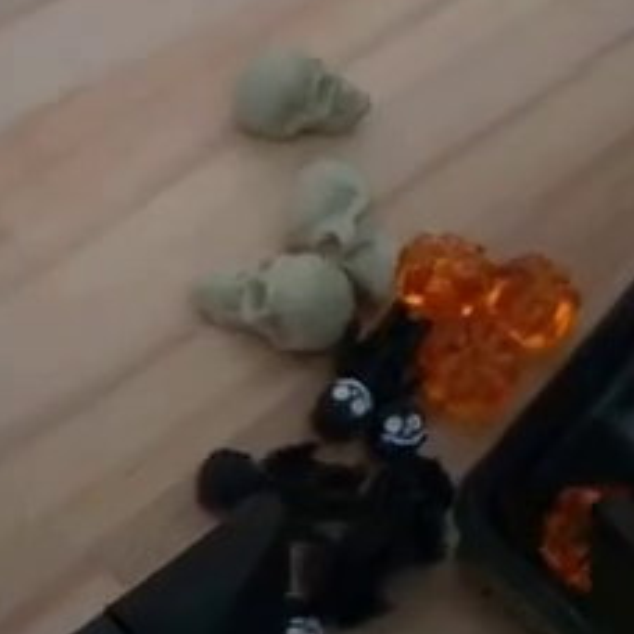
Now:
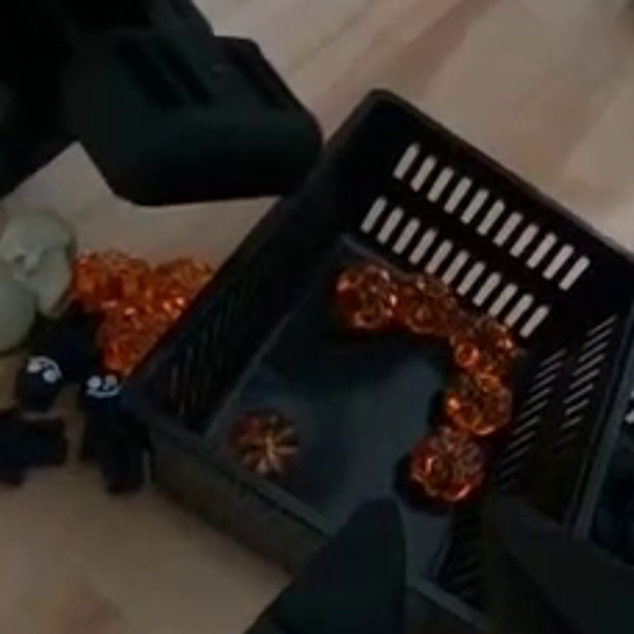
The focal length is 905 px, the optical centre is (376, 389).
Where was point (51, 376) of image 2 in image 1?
[360, 407]
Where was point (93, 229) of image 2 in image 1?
[425, 197]
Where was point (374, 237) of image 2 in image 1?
out of view
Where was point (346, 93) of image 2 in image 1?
out of view
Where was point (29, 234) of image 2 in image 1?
[352, 213]
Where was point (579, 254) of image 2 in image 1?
out of view
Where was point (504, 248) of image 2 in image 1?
out of view
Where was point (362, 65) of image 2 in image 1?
out of view
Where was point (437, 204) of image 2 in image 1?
out of view
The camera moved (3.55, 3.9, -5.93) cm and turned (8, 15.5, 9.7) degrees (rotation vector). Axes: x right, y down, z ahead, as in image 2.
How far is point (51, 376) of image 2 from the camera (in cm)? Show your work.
Match in image 1: (360, 407)
Lens distortion: small
Corrected for the turn = (360, 407) rotated by (-8, -15.5, -9.7) degrees = (121, 562)
Parallax in y = 562 - 376 = 186 px
Pixels from centre = 562 - 389 = 173 px
Depth = (focal length * move down - pixels from centre * move ahead) / parallax = (905 * 3.9 - 173 * (-5.93)) / 186 = (3529.5 - (-1025.89)) / 186 = 4555.39 / 186 = 24.5 cm
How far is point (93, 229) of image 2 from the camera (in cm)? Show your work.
Match in image 1: (425, 197)
Lens distortion: small
Corrected for the turn = (425, 197) rotated by (-8, -15.5, -9.7) degrees = (156, 338)
Parallax in y = 338 - 229 = 109 px
Pixels from centre = 338 - 389 = -51 px
Depth = (focal length * move down - pixels from centre * move ahead) / parallax = (905 * 3.9 - (-51) * (-5.93)) / 109 = (3529.5 - 302.43) / 109 = 3227.07 / 109 = 29.6 cm
